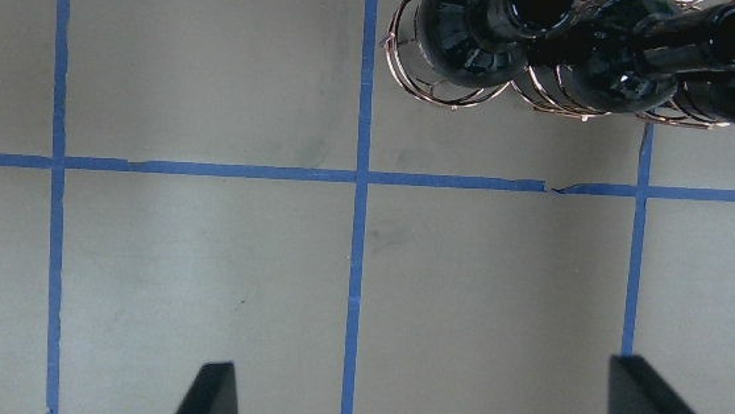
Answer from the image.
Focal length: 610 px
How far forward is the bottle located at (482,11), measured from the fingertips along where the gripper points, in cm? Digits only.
16.6
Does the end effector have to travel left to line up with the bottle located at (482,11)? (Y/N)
N
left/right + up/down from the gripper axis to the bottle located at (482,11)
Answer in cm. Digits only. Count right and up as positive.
(4.4, 11.4)
